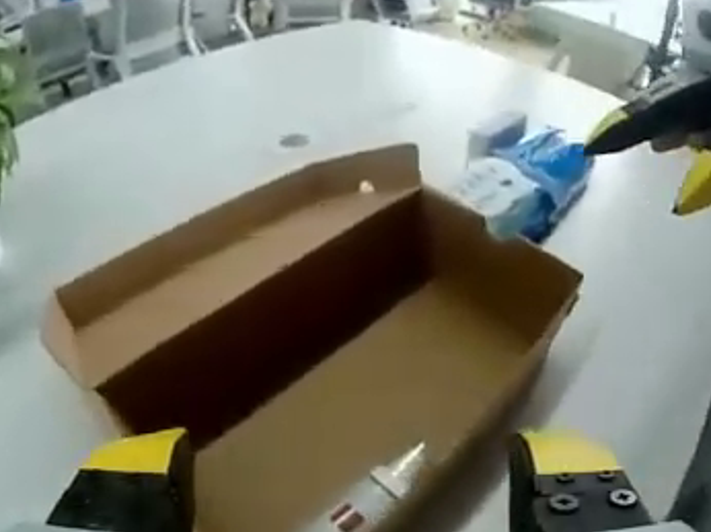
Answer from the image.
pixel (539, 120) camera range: 0.684 m
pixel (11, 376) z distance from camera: 0.297 m
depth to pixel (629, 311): 0.368 m
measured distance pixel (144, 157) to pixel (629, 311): 0.649 m
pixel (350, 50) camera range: 0.950 m
